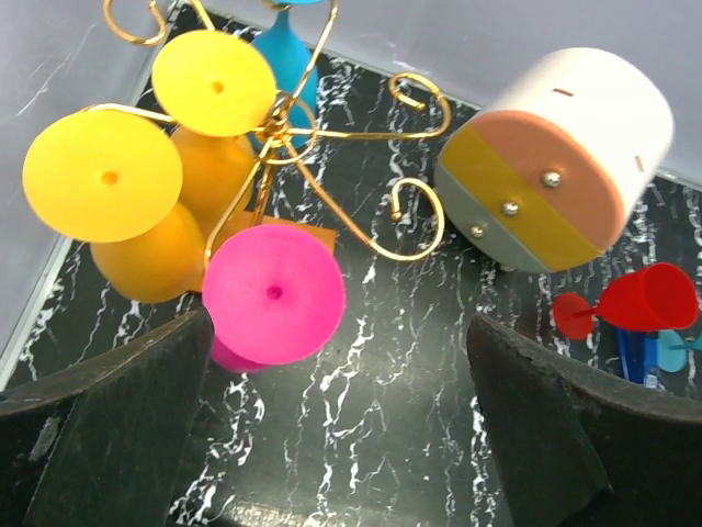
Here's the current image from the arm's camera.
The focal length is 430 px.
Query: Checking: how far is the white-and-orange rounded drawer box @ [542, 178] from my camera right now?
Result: 475 millimeters
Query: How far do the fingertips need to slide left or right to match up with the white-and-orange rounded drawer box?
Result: 221 millimeters to the right
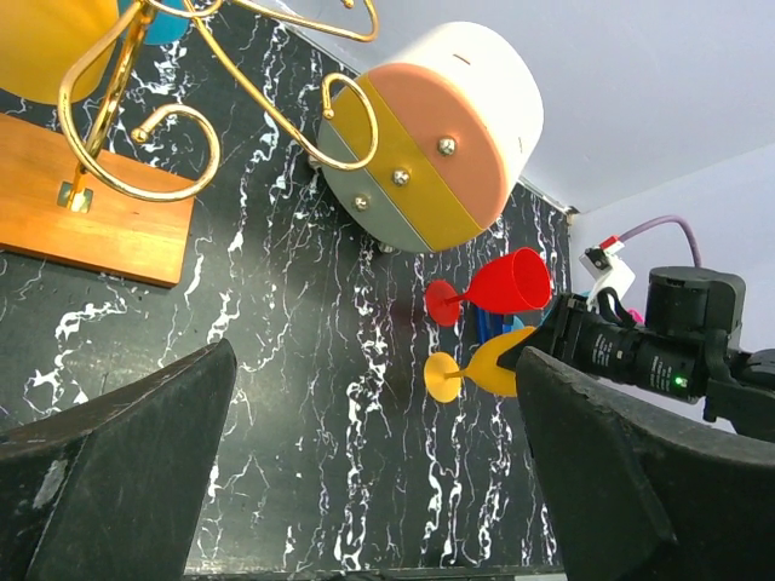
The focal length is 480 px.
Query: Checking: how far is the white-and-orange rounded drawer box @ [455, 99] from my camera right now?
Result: 473 millimeters
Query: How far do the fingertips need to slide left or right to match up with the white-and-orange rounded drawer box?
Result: 76 millimeters to the right
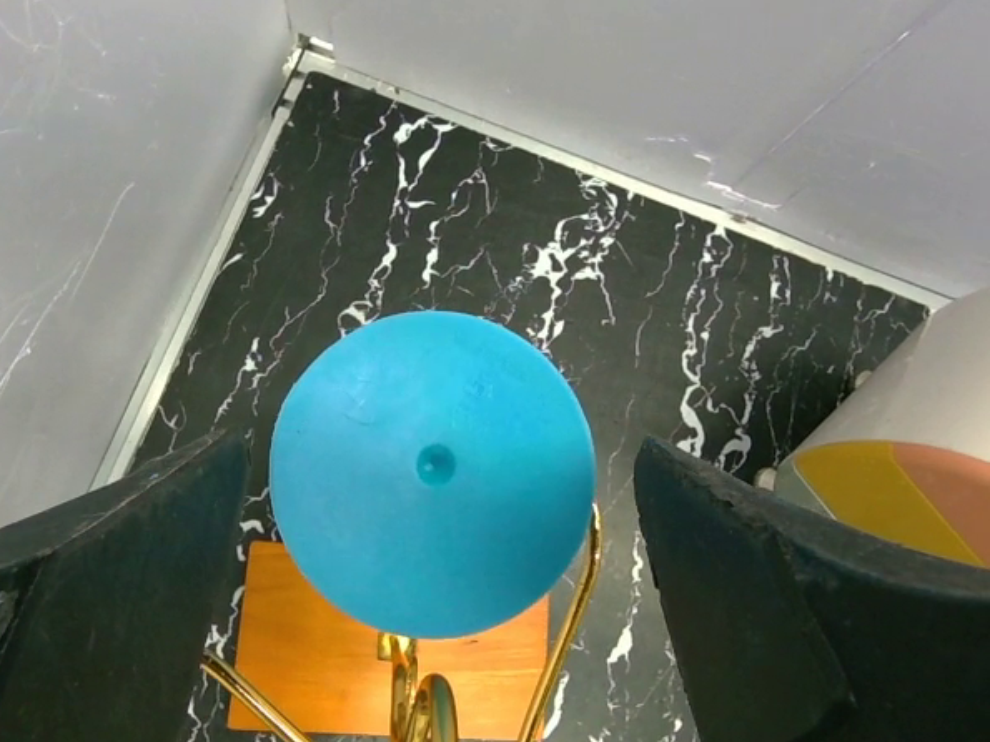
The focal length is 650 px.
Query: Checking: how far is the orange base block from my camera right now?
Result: 434 millimeters
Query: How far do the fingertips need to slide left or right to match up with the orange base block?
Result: 90 millimeters to the left
